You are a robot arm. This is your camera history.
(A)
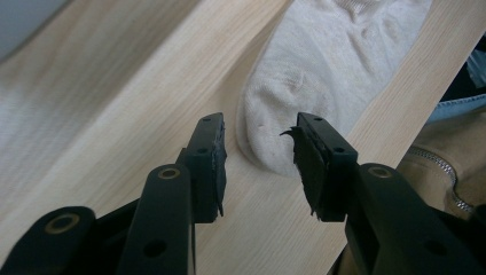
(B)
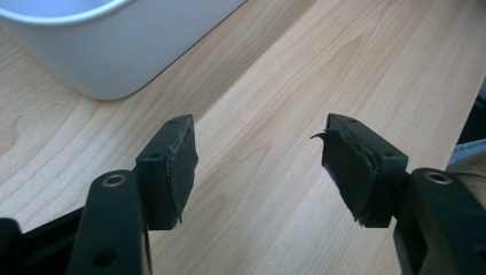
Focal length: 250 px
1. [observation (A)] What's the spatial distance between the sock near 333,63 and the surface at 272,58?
~47 mm.
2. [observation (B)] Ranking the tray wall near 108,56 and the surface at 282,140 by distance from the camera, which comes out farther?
The surface at 282,140.
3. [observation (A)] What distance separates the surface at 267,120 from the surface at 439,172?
~174 mm.
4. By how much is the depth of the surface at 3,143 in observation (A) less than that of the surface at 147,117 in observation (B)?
54 mm.
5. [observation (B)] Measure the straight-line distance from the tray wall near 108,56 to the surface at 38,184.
~89 mm.
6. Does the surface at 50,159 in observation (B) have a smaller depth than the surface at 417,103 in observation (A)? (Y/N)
Y.
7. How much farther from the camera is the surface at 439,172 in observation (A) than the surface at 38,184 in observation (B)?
63 mm.
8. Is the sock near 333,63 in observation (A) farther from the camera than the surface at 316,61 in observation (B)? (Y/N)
N.
